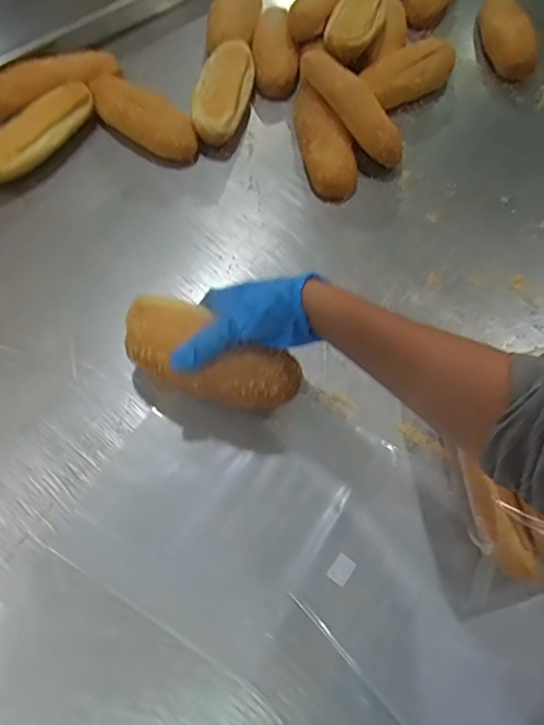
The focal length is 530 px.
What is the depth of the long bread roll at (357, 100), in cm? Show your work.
Edge pixels: (306, 49), (401, 159)
Actual size ≈ 18.0 cm
Apparent size = sqrt((401 - 306)^2 + (159 - 49)^2) = 145 px
Depth = focal length * actual size / apparent size = 530 * 18.0 / 145 = 65.8 cm
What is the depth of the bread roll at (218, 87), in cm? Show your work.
Edge pixels: (242, 40), (205, 143)
Actual size ≈ 13.8 cm
Apparent size = sqrt((242 - 205)^2 + (143 - 40)^2) = 109 px
Depth = focal length * actual size / apparent size = 530 * 13.8 / 109 = 67.1 cm
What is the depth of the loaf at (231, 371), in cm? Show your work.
Edge pixels: (127, 310), (291, 399)
Actual size ≈ 16.2 cm
Apparent size = sqrt((291 - 127)^2 + (399 - 310)^2) = 187 px
Depth = focal length * actual size / apparent size = 530 * 16.2 / 187 = 45.9 cm
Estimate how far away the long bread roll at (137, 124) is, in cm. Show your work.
Edge pixels: (89, 82), (196, 154)
Actual size ≈ 15.7 cm
Apparent size = sqrt((196 - 89)^2 + (154 - 82)^2) = 129 px
Depth = focal length * actual size / apparent size = 530 * 15.7 / 129 = 64.5 cm
